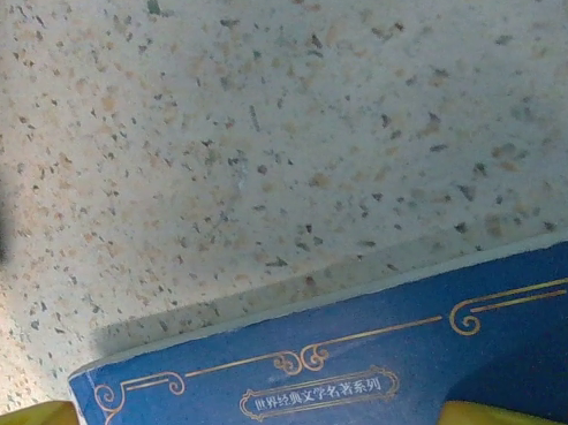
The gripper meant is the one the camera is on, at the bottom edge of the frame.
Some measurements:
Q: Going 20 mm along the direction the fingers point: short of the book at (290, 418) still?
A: no
